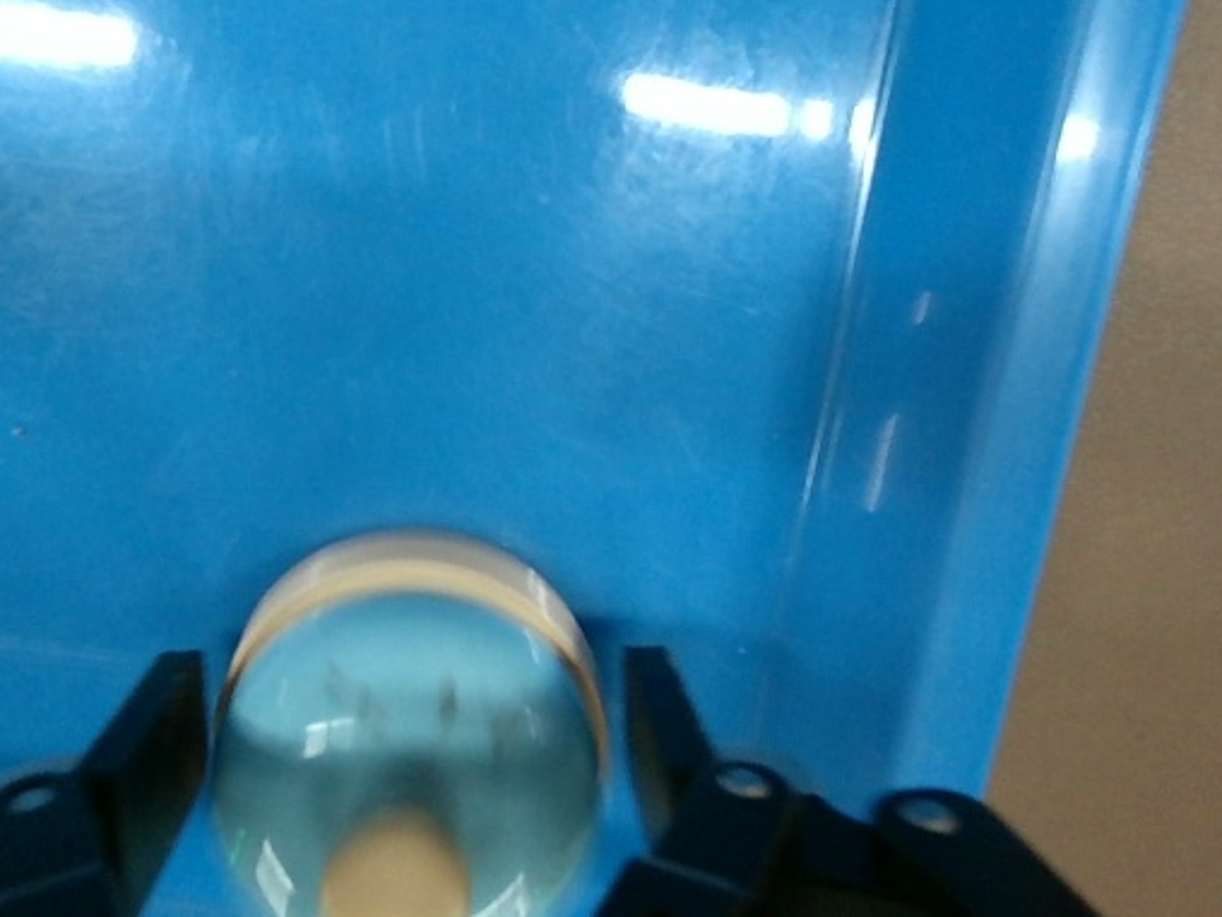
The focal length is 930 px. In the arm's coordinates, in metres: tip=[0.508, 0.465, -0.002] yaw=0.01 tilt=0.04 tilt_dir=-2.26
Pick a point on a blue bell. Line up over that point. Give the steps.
Blue bell: at (412, 641)
Going straight down, the gripper lands at: (413, 682)
Gap right in the image ≈ 0.003 m
Gap up in the image ≈ 0.022 m
Image right, in the arm's axes = (cos(yaw), sin(yaw)) = (cos(0.01), sin(0.01)) = (1.000, 0.010)
Image up, in the arm's axes = (-sin(yaw), cos(yaw)) = (-0.010, 1.000)
Move = gap right × image right + gap up × image up = 0.003 × (1.000, 0.010) + 0.022 × (-0.010, 1.000) = (0.003, 0.022) m
Target = tip + move = (0.508, 0.465) + (0.003, 0.022) = (0.511, 0.487) m
Distance to move = √(0.003² + 0.022²) = 0.022 m
Lined up to begin with (within 0.02 m)? 0.022 ≥ 0.02, so no
